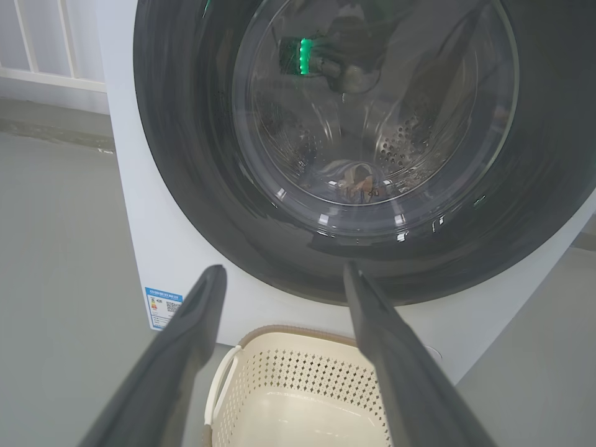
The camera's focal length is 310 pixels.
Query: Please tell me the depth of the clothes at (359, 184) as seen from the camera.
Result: Roughly 37.5 centimeters
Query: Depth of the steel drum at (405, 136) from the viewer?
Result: Roughly 33.6 centimeters
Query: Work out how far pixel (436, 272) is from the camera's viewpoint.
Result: Roughly 36.6 centimeters
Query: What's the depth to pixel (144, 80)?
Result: Roughly 28.4 centimeters
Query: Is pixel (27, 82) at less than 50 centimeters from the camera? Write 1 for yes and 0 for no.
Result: 0
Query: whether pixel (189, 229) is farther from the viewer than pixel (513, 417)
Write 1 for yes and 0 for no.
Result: 0
